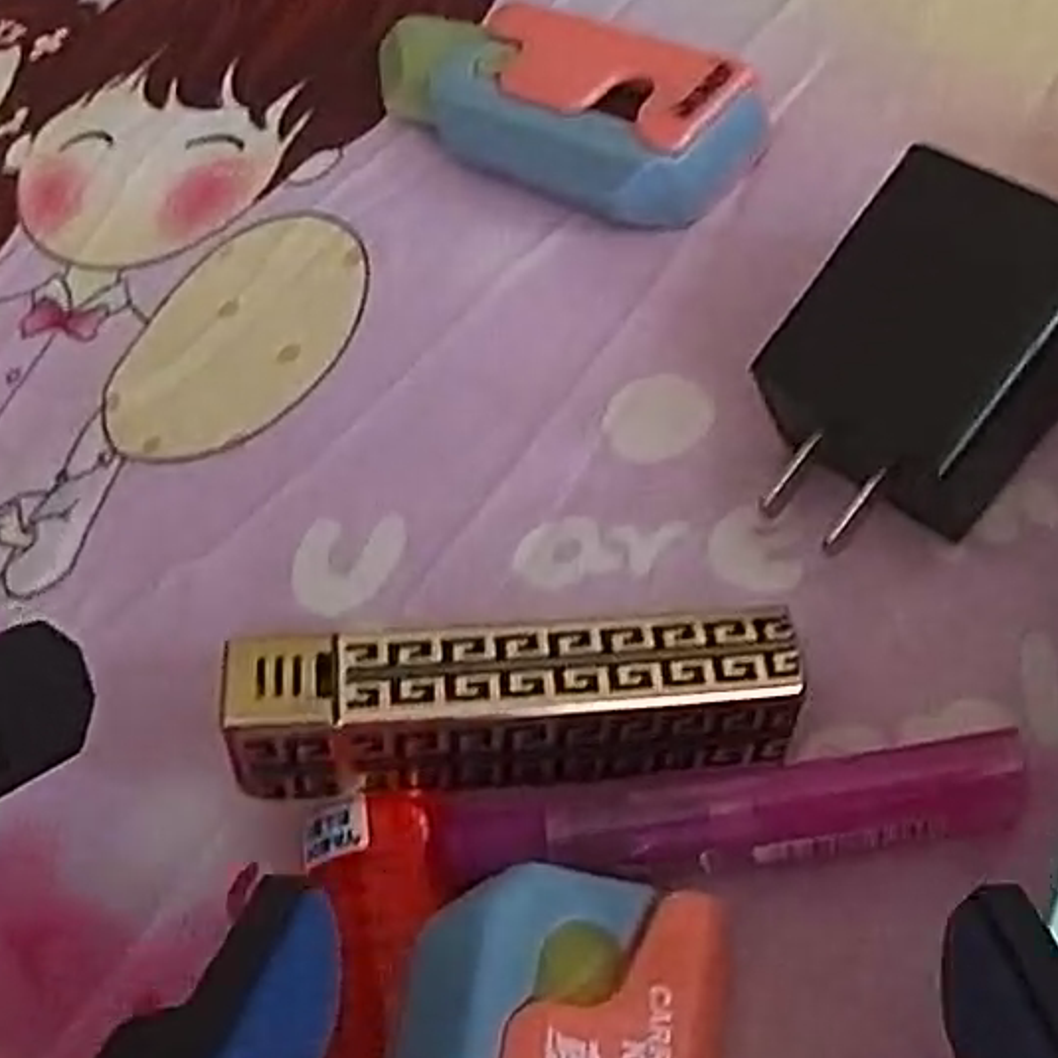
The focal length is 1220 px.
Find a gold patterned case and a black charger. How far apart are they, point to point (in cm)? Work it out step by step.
Gold patterned case: at (530, 699), depth ~ 16.0 cm
Black charger: at (936, 352), depth ~ 17.6 cm
Offset across the image ~ 7.7 cm
Depth offset = 17.6 - 16.0 = 1.6 cm
Total distance = sqrt(offset across the image**2 + depth offset**2) = sqrt(7.7**2 + 1.6**2) = 7.9 cm
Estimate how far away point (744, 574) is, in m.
0.195
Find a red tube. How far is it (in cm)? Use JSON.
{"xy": [392, 886], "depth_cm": 16.3}
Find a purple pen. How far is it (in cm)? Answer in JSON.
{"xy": [748, 807], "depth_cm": 16.1}
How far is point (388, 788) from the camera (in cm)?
16.8
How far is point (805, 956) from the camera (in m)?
0.163
